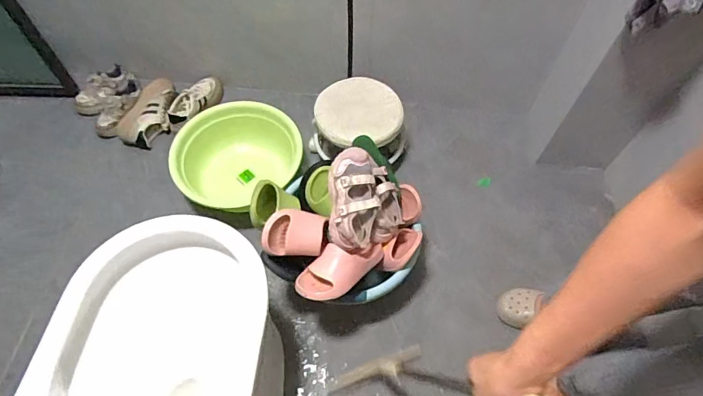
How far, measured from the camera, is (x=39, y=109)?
143.5cm

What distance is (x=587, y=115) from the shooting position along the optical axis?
1.11 metres

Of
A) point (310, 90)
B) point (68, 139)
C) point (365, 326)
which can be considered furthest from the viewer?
point (310, 90)

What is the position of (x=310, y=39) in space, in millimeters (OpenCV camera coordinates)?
(-142, -553, 1499)

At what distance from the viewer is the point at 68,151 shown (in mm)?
1360

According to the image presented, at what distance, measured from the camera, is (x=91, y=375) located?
86.8 centimetres

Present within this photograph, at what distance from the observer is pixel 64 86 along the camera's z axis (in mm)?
1554

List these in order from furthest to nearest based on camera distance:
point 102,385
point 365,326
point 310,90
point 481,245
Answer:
point 310,90, point 481,245, point 365,326, point 102,385

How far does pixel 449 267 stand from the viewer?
1.17 metres

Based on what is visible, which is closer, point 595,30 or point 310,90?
point 595,30

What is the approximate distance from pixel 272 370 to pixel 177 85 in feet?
3.41

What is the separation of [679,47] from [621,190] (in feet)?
1.43

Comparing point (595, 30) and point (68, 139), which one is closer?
point (595, 30)

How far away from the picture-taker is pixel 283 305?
113.4cm

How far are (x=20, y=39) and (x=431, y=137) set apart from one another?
1.35 metres

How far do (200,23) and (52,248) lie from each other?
31.30 inches

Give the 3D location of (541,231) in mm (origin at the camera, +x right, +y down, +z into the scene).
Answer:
(551, 96, 1241)

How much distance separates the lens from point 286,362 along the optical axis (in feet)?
3.43

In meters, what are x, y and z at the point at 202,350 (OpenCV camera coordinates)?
(-0.309, 0.316, 0.886)

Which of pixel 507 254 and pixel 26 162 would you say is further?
pixel 26 162

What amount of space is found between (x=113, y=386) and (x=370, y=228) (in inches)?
24.58

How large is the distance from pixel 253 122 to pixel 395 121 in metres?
0.44

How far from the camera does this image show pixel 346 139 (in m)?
1.16
